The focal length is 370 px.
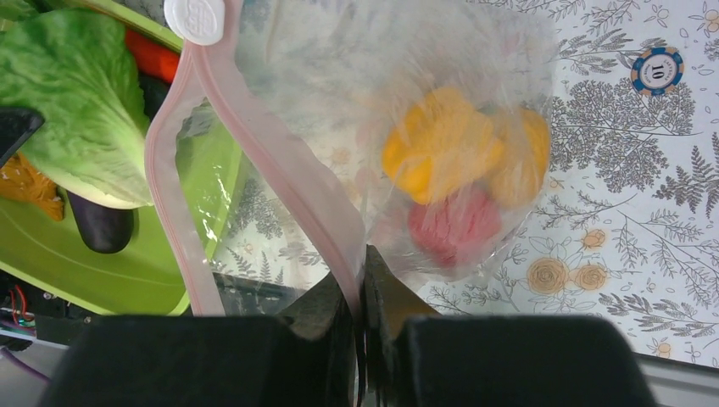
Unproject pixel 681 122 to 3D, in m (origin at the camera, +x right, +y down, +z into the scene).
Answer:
(0.284, -0.076, 0.323)

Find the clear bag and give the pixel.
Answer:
(322, 68)

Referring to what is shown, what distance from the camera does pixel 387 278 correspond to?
0.347 ft

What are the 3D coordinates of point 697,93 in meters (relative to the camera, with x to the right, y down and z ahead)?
(0.292, -0.099, 0.317)

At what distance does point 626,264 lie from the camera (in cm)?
35.3

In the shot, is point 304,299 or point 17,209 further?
point 17,209

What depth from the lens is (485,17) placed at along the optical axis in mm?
330

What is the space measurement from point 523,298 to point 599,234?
0.095m

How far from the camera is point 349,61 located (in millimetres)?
356

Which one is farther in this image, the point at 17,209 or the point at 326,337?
the point at 17,209

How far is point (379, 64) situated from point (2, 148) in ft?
0.988

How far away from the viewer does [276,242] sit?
404mm

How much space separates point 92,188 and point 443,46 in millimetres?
351

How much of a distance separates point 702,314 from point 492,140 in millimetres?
275

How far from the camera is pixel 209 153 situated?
0.372 m

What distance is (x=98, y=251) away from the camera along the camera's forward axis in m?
0.393

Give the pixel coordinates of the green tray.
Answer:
(102, 275)

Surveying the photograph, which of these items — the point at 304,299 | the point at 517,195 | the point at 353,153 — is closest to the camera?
the point at 304,299

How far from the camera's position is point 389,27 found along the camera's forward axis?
0.344 m
